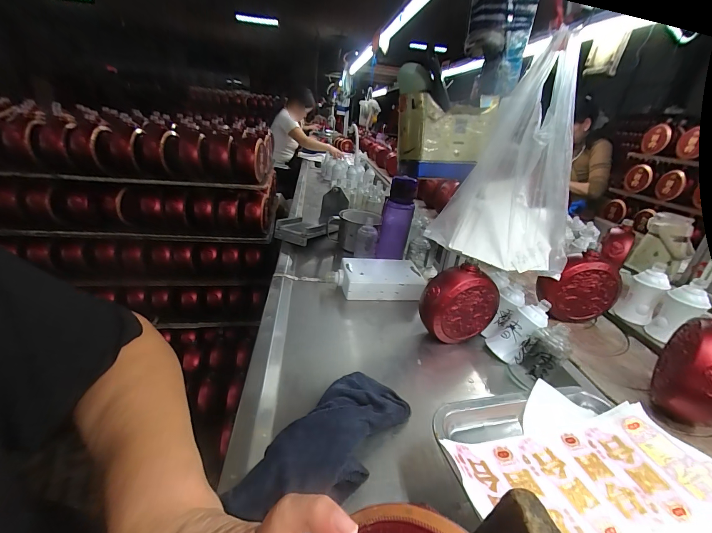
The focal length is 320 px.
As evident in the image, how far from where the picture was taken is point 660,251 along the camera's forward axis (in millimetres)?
904

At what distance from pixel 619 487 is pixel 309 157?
257.8 cm

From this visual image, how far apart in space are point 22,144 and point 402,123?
101.0 cm

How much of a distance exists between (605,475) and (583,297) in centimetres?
38.6

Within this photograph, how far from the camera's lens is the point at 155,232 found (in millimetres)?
1020

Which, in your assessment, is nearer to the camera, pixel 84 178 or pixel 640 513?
pixel 640 513

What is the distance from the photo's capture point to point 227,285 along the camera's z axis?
1161 mm

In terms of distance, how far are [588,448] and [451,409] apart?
159 mm

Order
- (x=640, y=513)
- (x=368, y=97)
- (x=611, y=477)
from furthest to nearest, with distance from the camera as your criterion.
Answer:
1. (x=368, y=97)
2. (x=611, y=477)
3. (x=640, y=513)

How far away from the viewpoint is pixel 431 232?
0.55 metres

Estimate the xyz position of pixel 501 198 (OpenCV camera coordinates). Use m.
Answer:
(0.261, -0.123, 0.571)

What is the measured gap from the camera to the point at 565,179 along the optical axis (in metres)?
0.47

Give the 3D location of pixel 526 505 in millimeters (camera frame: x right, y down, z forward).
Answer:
(106, 149, 198)

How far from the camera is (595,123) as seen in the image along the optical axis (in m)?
1.80

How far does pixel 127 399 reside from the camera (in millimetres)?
243

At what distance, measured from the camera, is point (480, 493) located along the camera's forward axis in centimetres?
26.8

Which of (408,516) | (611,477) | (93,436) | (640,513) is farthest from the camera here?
(611,477)

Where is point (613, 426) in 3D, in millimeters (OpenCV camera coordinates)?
(301, 188, 372)

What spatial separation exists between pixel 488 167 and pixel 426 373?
0.34m

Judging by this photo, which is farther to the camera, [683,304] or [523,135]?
[683,304]

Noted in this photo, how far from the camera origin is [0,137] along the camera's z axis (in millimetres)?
837

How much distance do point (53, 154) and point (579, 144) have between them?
249.8cm

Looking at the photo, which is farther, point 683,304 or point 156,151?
point 156,151
